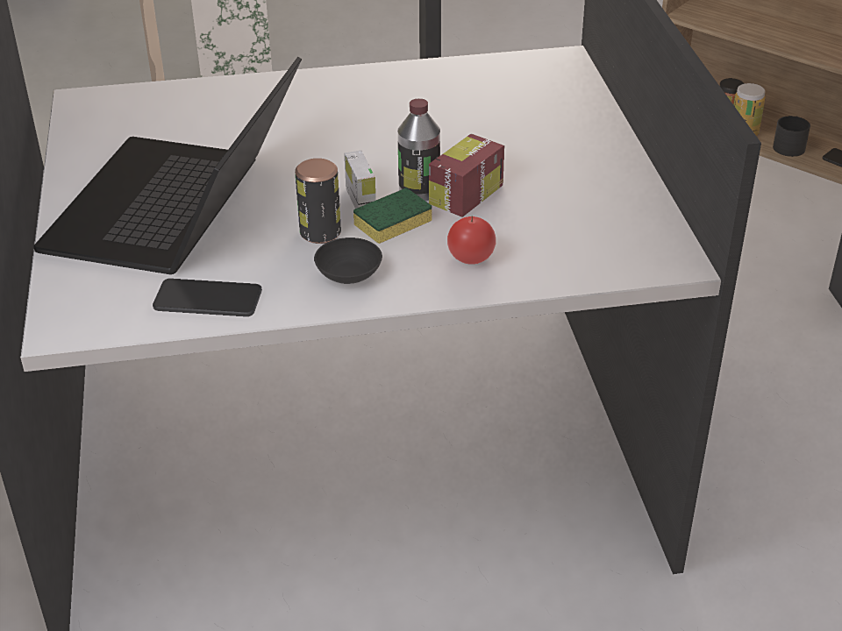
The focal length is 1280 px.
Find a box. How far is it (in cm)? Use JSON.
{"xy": [466, 174], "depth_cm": 203.4}
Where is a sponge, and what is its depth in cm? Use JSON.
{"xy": [392, 215], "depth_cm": 203.0}
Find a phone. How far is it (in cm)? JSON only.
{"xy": [207, 297], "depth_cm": 190.1}
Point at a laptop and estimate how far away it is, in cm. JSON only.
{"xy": [158, 197], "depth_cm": 210.7}
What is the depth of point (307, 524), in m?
2.446
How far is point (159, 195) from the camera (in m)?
2.111
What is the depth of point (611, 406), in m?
2.635
